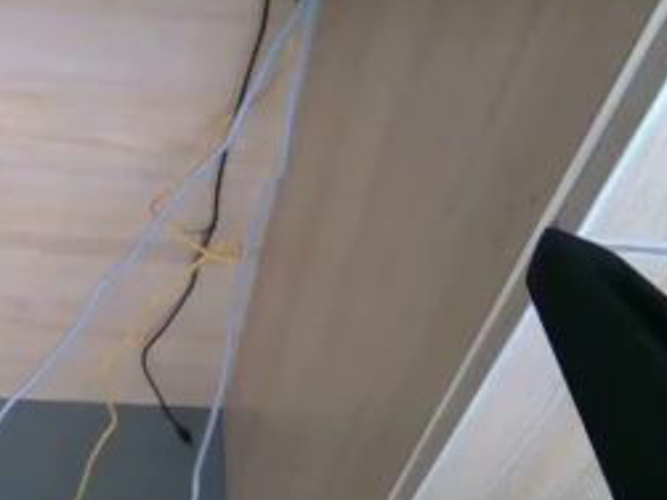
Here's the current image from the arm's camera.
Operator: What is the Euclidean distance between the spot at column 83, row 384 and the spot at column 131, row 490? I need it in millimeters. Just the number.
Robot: 160
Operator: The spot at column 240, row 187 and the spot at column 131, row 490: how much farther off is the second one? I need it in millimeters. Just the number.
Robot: 154
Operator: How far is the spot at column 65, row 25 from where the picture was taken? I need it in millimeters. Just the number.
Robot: 815
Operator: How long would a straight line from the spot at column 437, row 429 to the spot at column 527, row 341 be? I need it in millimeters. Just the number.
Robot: 97
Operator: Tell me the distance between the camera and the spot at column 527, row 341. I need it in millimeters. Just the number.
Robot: 436
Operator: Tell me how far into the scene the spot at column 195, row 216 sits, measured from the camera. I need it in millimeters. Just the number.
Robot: 991
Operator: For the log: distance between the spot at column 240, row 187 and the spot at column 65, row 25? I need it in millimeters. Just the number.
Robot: 260
